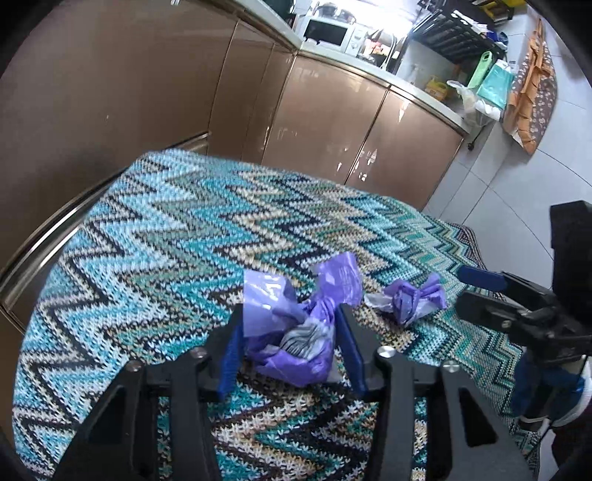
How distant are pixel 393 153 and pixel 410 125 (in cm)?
17.0

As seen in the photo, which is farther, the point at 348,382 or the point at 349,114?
the point at 349,114

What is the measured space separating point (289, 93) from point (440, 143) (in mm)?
769

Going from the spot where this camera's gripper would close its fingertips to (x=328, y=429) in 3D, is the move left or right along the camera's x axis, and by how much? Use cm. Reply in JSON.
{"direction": "right", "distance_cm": 2.0}

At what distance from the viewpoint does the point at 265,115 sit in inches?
33.10

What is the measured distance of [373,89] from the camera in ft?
2.585

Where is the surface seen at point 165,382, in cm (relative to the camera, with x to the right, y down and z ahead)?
(-4.5, 4.7, 6.1)

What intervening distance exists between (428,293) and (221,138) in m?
0.634

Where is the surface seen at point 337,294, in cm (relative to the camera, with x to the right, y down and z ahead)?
(2.8, 2.8, 13.6)

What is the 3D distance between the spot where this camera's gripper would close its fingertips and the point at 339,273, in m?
0.038

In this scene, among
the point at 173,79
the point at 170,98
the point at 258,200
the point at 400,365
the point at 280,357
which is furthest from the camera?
the point at 170,98

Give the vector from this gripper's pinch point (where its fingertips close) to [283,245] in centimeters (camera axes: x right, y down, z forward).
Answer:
(-0.7, -3.8, 6.8)

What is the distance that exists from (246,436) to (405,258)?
0.795ft

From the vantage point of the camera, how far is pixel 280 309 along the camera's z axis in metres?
0.091

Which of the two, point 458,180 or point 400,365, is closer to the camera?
point 400,365

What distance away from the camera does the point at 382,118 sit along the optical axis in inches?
34.12

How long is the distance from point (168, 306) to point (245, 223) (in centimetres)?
10.4

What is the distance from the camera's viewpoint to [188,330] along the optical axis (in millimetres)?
119

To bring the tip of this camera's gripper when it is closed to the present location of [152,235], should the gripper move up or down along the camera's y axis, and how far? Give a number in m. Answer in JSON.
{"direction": "up", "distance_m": 0.045}

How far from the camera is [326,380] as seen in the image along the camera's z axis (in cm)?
10.6

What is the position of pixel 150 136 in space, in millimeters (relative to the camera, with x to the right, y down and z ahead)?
(-246, -194, 301)

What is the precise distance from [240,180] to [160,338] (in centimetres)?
19.4

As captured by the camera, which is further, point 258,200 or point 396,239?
point 396,239

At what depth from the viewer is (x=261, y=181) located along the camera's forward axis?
264mm

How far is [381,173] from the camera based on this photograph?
40.82 inches

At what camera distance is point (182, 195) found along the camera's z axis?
0.202 m

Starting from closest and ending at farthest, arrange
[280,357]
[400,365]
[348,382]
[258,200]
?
[400,365] < [280,357] < [348,382] < [258,200]
